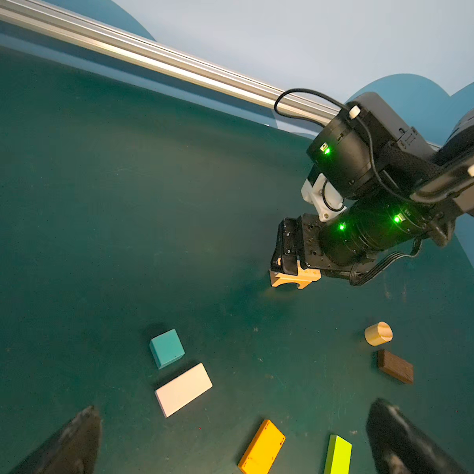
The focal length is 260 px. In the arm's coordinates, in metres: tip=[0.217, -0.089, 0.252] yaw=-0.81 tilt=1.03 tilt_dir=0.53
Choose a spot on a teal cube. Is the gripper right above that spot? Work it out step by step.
Teal cube: at (166, 348)
Going straight down, the gripper lands at: (152, 425)
Offset right in the image ≈ 0.002 m
Offset up in the image ≈ 0.070 m
Image right, in the arm's axes = (cos(yaw), sin(yaw)) = (cos(-0.81), sin(-0.81)) = (0.689, -0.724)
Image up, in the arm's axes = (-sin(yaw), cos(yaw)) = (0.724, 0.689)
Move = offset right × image right + offset up × image up = 0.002 × (0.689, -0.724) + 0.070 × (0.724, 0.689) = (0.052, 0.047) m
Goal = tip + move = (0.217, -0.089) + (0.052, 0.047) = (0.269, -0.042) m
Length of the move = √(0.052² + 0.047²) = 0.070 m
Lined up (within 0.02 m)? 0.070 ≥ 0.02, so no
